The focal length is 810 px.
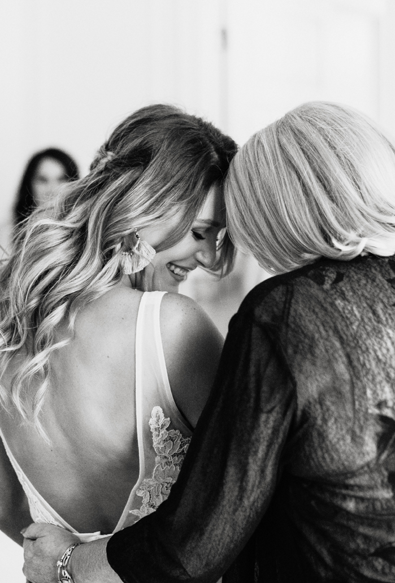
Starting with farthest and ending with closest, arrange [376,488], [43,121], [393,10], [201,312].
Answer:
[43,121] → [393,10] → [201,312] → [376,488]

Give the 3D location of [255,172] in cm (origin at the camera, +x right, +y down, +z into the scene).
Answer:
(8, -17, 116)

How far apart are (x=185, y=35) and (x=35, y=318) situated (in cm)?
313

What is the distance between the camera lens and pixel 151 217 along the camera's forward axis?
1339 mm

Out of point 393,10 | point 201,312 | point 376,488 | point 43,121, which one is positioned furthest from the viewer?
point 43,121

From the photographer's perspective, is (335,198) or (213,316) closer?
(335,198)

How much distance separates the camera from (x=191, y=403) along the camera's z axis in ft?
4.07

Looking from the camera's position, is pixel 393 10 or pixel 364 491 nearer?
pixel 364 491

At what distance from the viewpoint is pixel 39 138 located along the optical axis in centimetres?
445

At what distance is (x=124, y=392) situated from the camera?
1237mm

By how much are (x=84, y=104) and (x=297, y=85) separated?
1.14 meters

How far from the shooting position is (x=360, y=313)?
1.01 m

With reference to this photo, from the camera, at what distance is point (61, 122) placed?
4.45m

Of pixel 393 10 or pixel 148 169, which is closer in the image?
pixel 148 169

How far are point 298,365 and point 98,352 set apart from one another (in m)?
0.38

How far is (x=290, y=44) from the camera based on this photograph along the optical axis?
4083mm

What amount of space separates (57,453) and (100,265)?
31 cm

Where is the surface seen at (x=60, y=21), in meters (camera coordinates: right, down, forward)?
(-0.73, -1.44, 4.46)

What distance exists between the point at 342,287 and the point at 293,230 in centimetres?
12

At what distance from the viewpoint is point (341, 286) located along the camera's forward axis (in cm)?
103

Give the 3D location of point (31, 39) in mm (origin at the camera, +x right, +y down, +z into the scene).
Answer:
(-882, -1338, 4439)

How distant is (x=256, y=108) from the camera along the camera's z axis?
3998 millimetres

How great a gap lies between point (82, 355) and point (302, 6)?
10.9 feet
